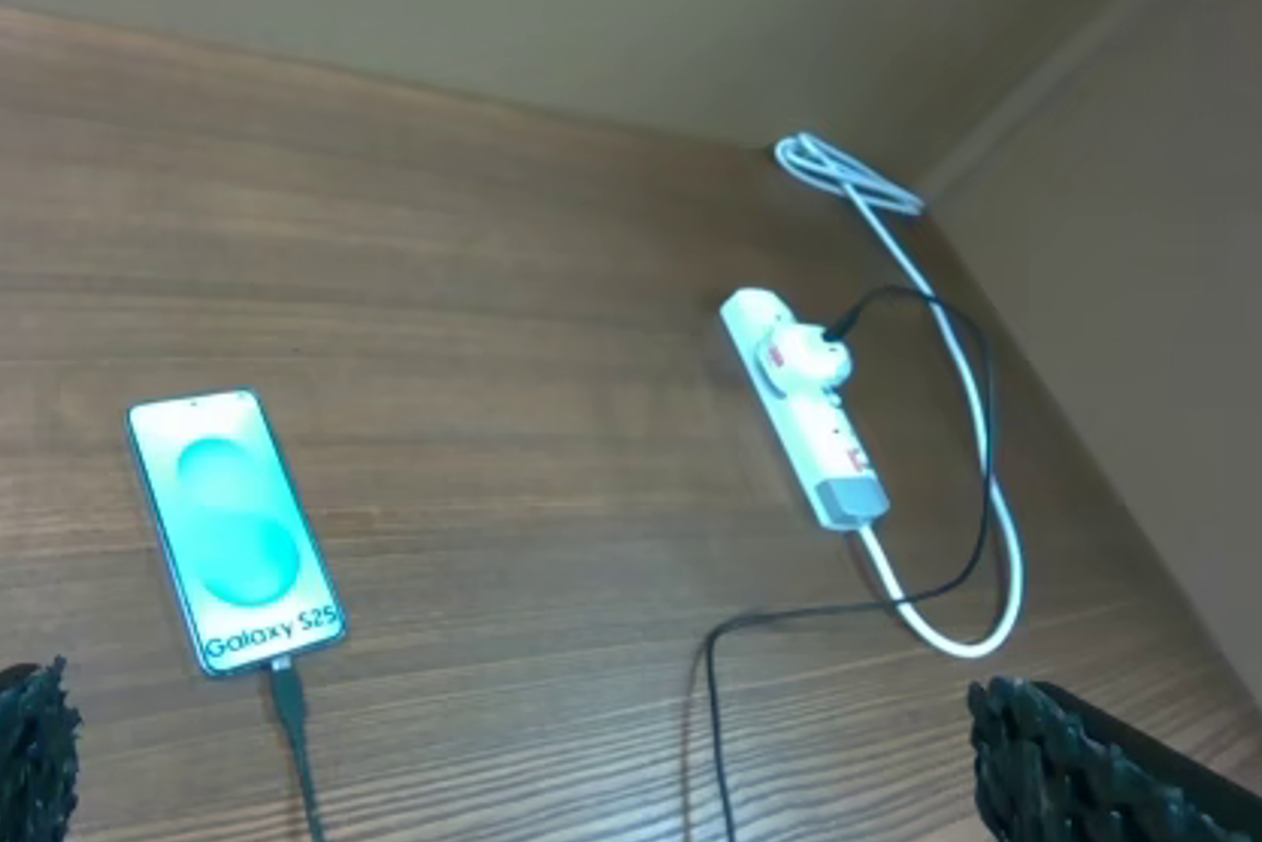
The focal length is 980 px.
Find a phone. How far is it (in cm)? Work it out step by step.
Pixel: (237, 540)
Endpoints: (163, 547), (299, 503)
Apparent size = √((299 - 163)² + (547 - 503)²) = 143 px
Actual size ≈ 6.8 cm
Distance from the camera = focal length × actual size / apparent size = 980 × 6.8 / 143 = 46.6 cm
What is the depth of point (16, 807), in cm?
8.5
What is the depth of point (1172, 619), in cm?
85.6
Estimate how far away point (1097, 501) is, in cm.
91.1
